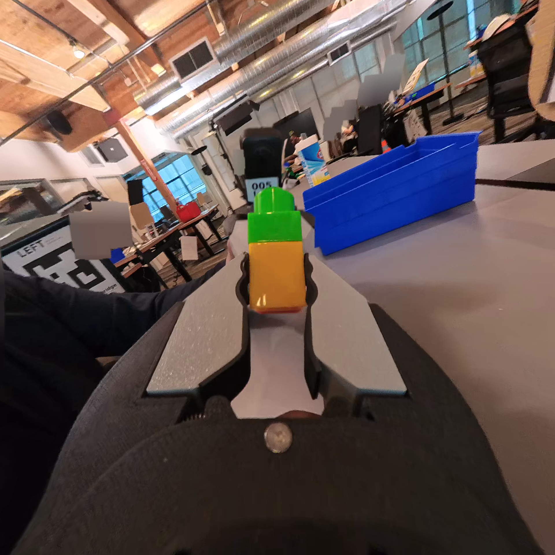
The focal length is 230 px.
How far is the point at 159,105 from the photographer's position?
4021 mm

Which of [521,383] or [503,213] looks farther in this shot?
[503,213]

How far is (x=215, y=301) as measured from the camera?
94mm

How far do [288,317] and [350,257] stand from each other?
162 mm

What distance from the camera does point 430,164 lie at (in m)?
0.355

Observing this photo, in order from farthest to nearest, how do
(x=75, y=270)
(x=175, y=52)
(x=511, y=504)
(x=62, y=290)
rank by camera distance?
(x=175, y=52) > (x=75, y=270) > (x=62, y=290) > (x=511, y=504)

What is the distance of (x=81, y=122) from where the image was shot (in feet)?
13.980

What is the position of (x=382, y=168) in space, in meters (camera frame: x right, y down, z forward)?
(0.244, -0.254, 0.540)

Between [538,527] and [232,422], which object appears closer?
[232,422]

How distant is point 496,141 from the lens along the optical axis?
250.3 cm

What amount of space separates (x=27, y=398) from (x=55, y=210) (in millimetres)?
5197

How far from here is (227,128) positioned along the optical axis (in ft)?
5.046

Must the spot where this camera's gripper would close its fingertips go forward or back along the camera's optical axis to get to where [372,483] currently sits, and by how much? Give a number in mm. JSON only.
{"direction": "back", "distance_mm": 109}

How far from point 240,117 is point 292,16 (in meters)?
3.605

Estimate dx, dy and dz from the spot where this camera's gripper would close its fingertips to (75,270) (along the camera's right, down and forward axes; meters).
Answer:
(-0.652, -0.007, 0.600)

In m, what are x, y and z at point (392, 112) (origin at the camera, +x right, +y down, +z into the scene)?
(1.765, -2.541, 3.576)

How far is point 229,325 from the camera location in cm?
8.3

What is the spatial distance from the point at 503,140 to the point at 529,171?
3081mm

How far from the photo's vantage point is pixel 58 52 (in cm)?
311.1

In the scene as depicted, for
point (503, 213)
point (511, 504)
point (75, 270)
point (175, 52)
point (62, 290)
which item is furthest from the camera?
point (175, 52)

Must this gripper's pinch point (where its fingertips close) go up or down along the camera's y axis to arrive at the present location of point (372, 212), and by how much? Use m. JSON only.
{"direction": "up", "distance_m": 0.097}

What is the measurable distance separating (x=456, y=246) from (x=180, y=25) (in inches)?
221.09

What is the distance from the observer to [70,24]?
2841 mm

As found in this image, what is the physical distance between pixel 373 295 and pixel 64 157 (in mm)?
6253

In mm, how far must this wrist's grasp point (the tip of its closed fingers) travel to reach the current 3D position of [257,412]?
172

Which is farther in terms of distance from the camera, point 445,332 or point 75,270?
point 75,270

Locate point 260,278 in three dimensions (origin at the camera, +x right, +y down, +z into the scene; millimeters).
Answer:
(-9, 0, 127)
